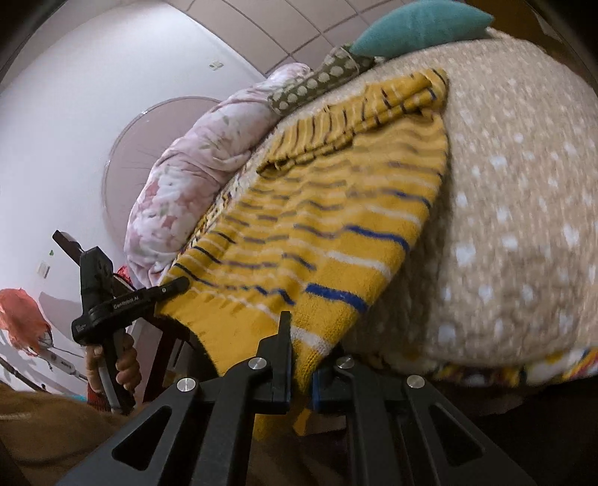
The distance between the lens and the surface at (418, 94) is 20.7 cm.
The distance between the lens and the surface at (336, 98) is 51.3 cm.
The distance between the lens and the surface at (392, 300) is 15.0 cm.
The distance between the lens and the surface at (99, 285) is 24.4 cm.
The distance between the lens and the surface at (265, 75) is 193.0 cm.
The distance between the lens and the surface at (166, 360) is 62.1 cm.
